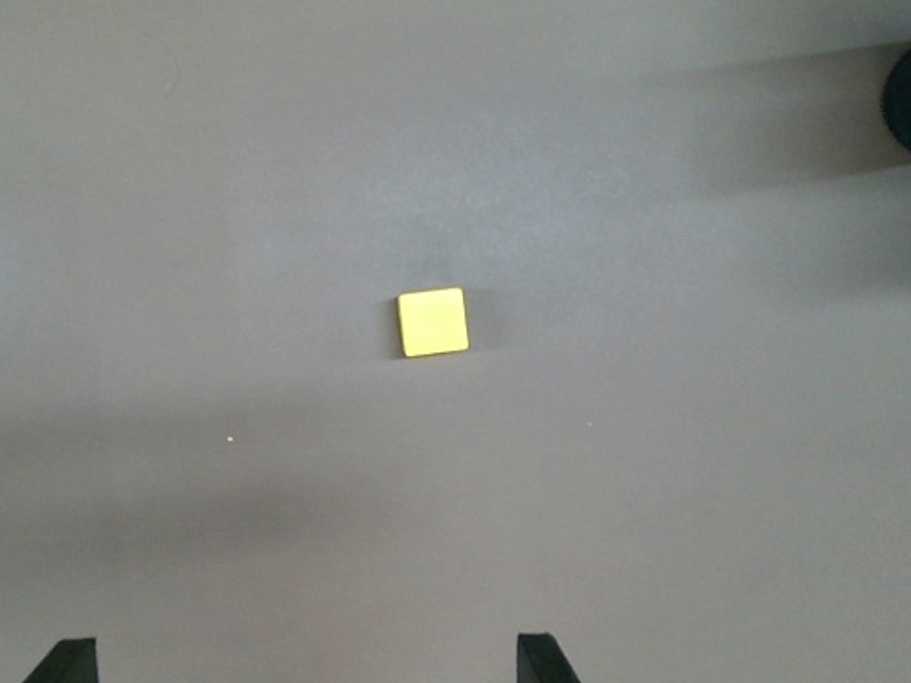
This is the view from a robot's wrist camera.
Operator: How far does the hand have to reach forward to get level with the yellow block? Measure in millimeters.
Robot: ~416 mm
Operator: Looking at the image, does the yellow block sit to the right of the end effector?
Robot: Yes
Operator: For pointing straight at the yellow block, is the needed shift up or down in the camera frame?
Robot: Up
